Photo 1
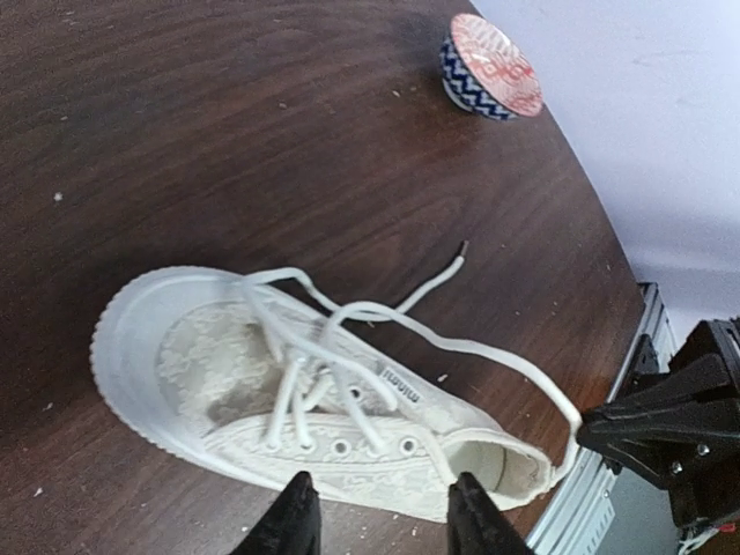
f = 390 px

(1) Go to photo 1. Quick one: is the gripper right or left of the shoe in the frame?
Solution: right
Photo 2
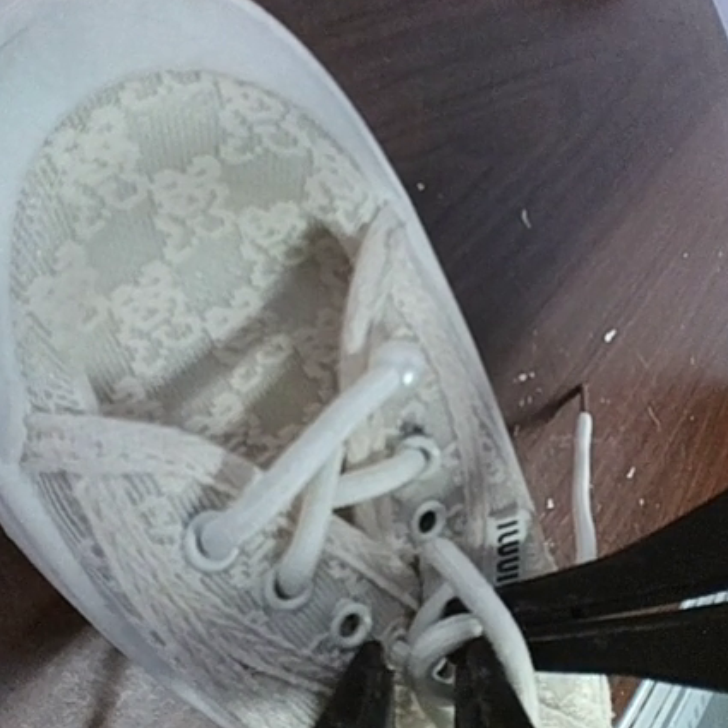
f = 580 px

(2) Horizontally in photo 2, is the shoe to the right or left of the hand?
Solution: left
